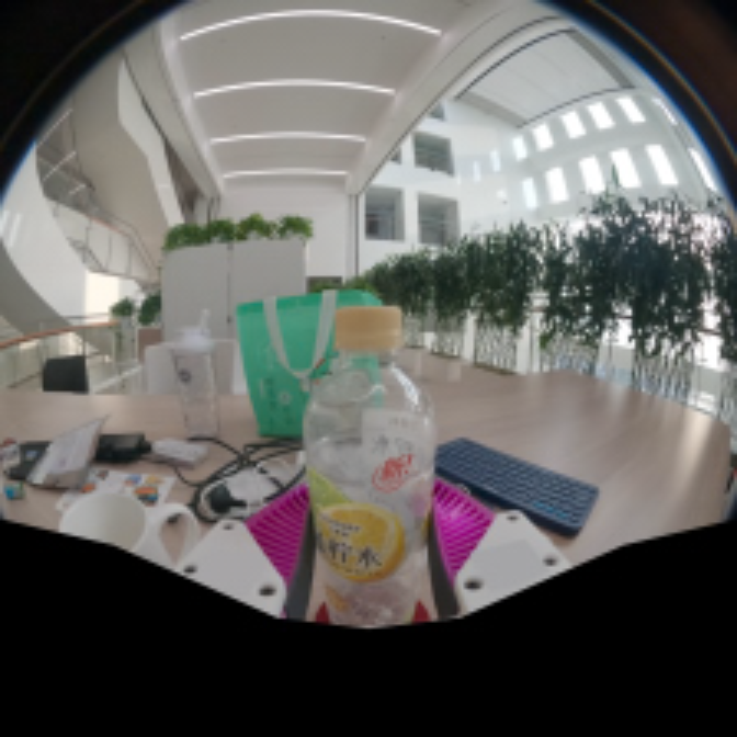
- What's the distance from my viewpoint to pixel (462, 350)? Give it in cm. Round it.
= 335
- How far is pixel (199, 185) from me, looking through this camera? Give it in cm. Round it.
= 572
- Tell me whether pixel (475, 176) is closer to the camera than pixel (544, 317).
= No.
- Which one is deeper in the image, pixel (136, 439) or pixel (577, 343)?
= pixel (577, 343)
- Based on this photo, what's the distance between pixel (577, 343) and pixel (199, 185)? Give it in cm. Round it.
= 896
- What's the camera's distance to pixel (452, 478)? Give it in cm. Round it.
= 29
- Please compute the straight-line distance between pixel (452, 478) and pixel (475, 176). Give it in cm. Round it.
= 678
